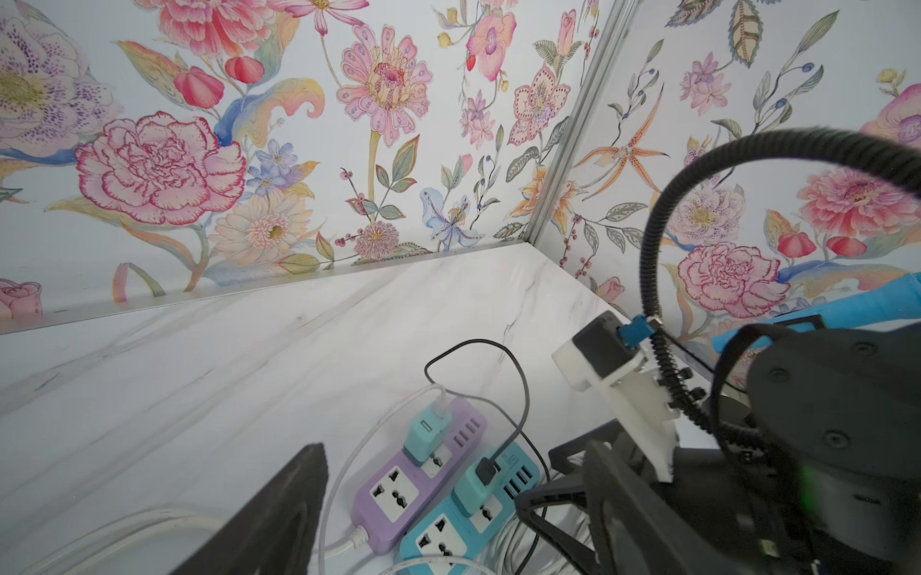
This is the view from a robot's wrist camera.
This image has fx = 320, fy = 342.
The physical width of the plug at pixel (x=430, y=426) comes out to 1.3 inches.
